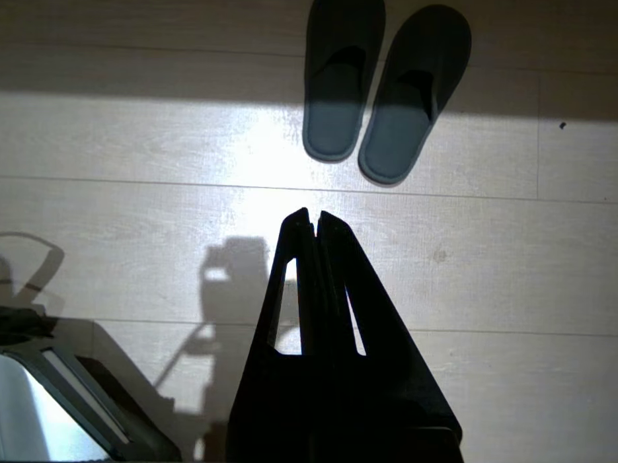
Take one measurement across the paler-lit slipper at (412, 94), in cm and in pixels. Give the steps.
True size ≈ 9.7 cm
Edges: (380, 81), (443, 107)
Size in pixels = √((443 - 380)² + (107 - 81)²) = 68 px
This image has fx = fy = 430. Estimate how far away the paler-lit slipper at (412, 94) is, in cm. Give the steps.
Depth = focal length × true size / size in pixels = 430 × 9.7 / 68 = 61.3 cm
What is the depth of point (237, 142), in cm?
61.3
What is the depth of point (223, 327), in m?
0.603
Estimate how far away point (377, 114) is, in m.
0.609
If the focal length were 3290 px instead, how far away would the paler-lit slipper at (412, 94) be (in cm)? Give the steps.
Depth = focal length × true size / size in pixels = 3290 × 9.7 / 68 = 469.3 cm
